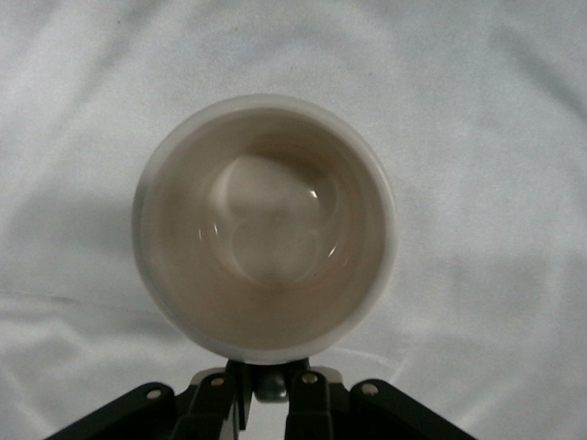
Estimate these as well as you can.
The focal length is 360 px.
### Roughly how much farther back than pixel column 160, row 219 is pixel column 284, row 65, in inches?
3.3 inches.

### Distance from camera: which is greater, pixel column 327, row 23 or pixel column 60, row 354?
Pixel column 60, row 354.

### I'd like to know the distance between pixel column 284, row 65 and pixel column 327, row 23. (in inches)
1.4 inches.

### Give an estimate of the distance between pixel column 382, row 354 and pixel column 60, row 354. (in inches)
8.8 inches.

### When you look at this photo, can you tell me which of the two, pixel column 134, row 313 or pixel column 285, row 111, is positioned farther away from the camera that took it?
Pixel column 134, row 313.

